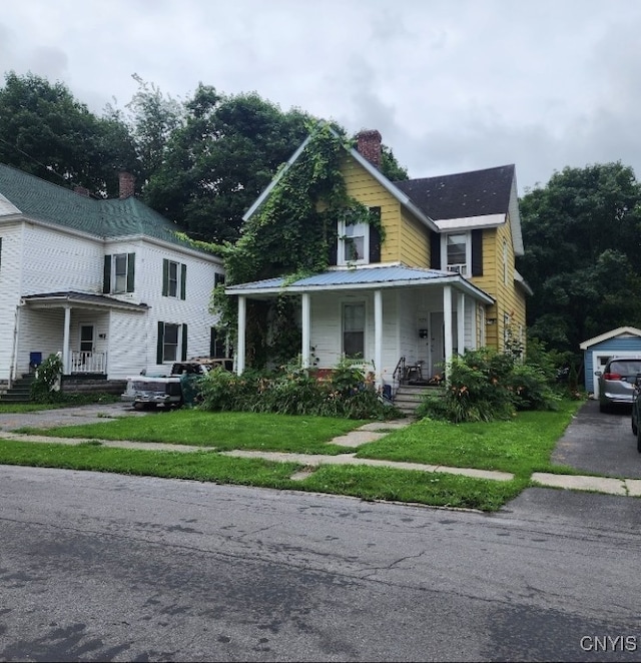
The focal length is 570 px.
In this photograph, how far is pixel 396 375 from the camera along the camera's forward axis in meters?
17.2

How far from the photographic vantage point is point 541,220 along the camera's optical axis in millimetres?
32781

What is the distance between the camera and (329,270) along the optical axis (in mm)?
18688

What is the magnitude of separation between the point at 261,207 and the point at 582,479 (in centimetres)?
1490

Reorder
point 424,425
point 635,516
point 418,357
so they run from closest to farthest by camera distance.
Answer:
point 635,516
point 424,425
point 418,357

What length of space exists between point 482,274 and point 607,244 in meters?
17.6

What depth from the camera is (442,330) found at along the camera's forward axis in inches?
750

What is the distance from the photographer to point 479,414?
1371 cm

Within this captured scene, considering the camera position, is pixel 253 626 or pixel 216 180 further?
pixel 216 180

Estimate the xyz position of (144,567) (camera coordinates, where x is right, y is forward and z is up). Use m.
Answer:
(-1.39, 4.51, -1.87)

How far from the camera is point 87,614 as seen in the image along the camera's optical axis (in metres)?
3.67

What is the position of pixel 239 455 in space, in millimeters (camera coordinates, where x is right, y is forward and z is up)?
(-1362, 9609, -2089)

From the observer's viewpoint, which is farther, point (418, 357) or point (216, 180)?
point (216, 180)

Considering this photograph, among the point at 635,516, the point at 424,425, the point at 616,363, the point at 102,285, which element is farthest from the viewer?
the point at 102,285

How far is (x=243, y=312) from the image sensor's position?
711 inches

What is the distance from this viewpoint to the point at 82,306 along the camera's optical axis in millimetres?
22875

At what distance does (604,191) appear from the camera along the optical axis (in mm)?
31703

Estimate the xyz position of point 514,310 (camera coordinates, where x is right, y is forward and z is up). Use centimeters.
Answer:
(833, 2445, 88)

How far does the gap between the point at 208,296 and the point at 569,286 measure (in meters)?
19.7

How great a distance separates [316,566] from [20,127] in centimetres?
4220

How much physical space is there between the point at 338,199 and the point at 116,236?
1271 cm

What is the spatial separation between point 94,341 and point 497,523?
73.4ft

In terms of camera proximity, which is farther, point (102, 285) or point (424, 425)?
point (102, 285)
